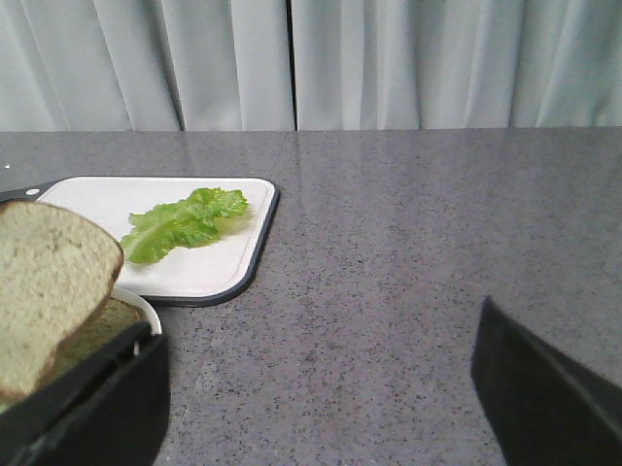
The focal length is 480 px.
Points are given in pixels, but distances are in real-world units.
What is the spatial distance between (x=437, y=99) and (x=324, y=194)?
284 millimetres

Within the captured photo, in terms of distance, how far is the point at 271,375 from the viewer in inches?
14.49

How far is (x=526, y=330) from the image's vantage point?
4.00 inches

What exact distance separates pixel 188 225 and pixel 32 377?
0.244 m

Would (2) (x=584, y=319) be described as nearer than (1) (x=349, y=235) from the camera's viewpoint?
Yes

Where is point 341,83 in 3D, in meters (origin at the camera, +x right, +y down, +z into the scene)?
(0.053, -0.217, 0.755)

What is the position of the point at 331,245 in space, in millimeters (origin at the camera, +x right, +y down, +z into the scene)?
(25, 25, 510)

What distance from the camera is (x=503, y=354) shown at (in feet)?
0.327

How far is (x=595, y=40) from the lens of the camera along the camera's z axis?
67.6 centimetres

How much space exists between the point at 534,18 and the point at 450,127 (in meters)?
0.186

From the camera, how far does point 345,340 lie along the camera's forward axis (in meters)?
0.394

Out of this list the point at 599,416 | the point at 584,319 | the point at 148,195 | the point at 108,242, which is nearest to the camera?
the point at 599,416

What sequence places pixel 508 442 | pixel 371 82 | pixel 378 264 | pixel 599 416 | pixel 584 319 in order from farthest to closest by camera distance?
pixel 371 82
pixel 378 264
pixel 584 319
pixel 508 442
pixel 599 416

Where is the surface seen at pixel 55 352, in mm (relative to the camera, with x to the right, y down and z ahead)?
(-163, 85, 313)

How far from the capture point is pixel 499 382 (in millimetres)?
103

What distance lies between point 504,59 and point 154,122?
0.561 meters

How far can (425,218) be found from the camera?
1.788ft

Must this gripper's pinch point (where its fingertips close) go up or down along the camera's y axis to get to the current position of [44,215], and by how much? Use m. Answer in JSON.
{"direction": "up", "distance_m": 0.037}

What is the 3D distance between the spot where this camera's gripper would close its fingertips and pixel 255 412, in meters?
0.251

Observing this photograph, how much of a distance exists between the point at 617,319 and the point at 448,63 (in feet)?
1.487

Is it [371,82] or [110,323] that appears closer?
[110,323]

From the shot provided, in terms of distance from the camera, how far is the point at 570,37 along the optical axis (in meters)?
0.669

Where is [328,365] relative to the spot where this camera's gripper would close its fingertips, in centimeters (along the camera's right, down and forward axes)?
(1.3, 8.0, 25.6)

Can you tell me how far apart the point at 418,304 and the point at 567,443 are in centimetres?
35.4

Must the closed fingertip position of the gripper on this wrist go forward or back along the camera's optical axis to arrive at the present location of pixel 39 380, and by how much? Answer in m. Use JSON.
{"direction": "forward", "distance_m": 0.180}

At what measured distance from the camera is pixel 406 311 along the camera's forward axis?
420 millimetres

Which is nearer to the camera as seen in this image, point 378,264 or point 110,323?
point 110,323
